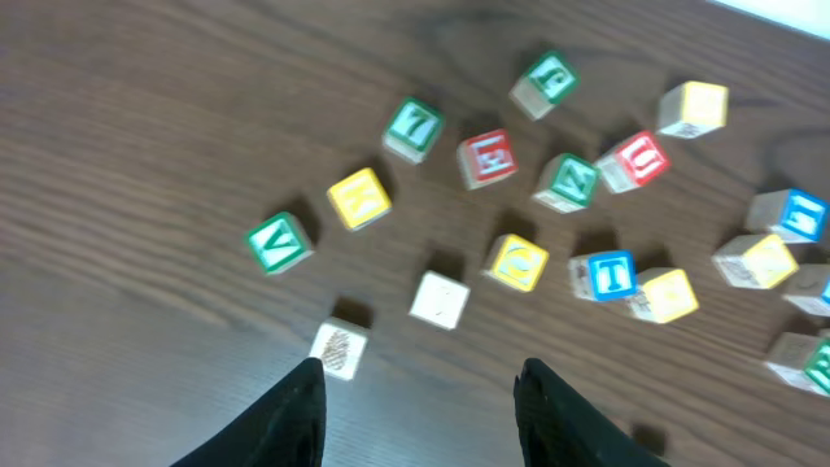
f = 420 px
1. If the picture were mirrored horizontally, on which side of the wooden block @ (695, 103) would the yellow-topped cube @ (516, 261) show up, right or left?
right
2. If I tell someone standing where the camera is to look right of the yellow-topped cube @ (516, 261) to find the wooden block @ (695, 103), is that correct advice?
yes
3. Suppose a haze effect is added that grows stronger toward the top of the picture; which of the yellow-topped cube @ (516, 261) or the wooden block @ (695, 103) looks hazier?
the wooden block
